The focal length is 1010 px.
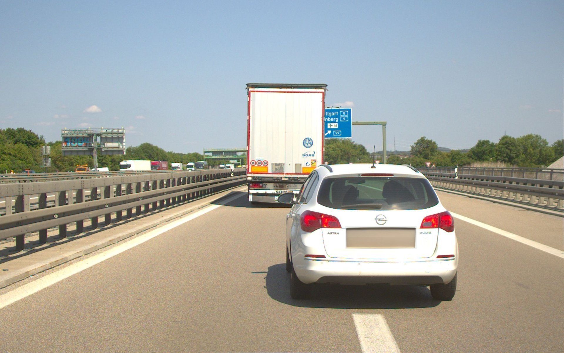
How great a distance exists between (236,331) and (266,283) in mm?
3667

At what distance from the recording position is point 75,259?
14.9 m

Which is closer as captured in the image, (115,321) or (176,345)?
(176,345)

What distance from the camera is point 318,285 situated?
30.8 ft

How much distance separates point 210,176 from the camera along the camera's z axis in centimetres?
4091

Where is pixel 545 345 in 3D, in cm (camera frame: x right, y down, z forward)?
(222, 143, 842)

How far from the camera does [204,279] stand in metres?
13.0

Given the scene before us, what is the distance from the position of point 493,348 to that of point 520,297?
3111mm

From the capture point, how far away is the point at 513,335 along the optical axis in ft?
29.8

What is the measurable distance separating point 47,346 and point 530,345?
4002 millimetres

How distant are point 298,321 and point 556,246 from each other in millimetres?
9980

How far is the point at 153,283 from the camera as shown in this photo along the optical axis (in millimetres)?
12467

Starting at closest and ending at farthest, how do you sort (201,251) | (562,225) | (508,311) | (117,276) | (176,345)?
(176,345), (508,311), (117,276), (201,251), (562,225)

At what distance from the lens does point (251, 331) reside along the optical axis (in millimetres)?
8965

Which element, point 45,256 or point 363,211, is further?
point 45,256

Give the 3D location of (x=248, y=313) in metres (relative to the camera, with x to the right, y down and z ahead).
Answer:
(-0.31, 1.40, 10.12)

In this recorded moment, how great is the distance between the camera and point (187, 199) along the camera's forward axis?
34129mm

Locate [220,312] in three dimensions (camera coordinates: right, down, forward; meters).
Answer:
(-0.61, 1.41, 10.21)

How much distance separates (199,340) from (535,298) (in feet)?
14.7

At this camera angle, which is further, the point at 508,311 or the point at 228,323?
the point at 508,311

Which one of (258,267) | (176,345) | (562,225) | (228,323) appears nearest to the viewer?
(176,345)

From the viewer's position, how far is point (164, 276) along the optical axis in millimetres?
13301

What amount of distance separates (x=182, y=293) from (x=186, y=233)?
9199 millimetres
